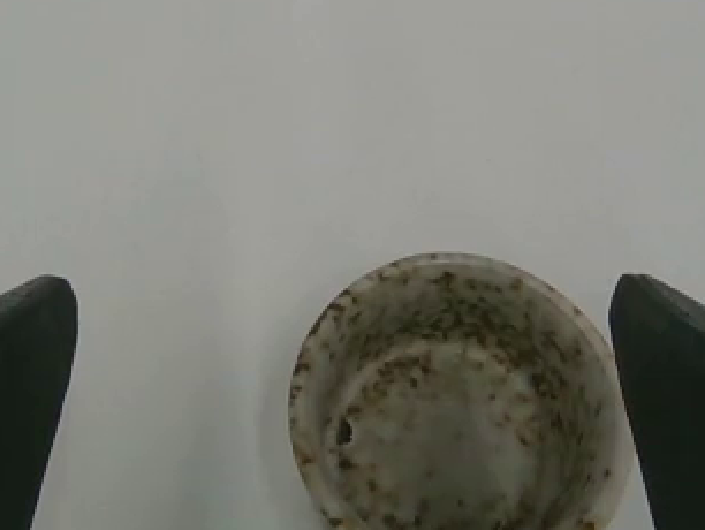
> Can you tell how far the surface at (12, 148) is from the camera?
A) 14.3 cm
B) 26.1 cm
B)
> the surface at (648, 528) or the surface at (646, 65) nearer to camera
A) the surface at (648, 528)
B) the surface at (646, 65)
A)
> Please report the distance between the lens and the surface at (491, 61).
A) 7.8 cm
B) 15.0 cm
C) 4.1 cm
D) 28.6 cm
D)
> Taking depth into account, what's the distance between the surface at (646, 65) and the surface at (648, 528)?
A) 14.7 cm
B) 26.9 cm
A)
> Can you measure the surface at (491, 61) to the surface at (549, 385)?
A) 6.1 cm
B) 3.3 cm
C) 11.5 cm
C)
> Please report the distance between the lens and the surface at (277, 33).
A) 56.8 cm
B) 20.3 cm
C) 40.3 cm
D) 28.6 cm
D)
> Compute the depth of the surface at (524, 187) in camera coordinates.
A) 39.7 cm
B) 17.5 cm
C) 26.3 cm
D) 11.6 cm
C)
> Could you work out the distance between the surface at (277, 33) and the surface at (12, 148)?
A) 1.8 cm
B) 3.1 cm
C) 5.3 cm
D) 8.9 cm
D)
